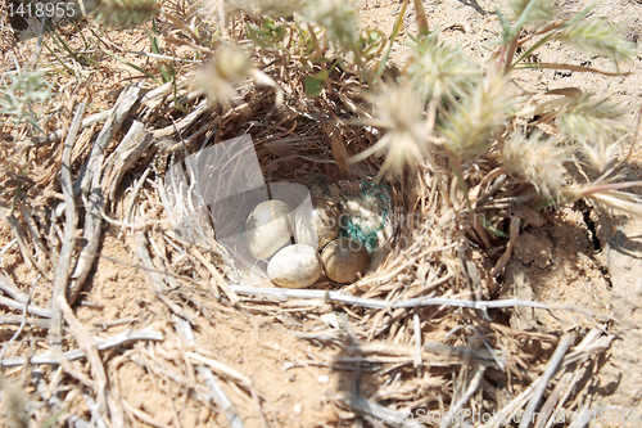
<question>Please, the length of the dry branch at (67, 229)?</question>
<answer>8 centimetres.</answer>
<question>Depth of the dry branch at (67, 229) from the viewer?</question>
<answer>15 centimetres.</answer>
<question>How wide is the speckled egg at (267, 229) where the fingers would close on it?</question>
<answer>2 centimetres.</answer>
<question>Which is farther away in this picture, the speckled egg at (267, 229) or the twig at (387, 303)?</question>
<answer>The speckled egg.</answer>
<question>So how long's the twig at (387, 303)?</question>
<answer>12 centimetres.</answer>
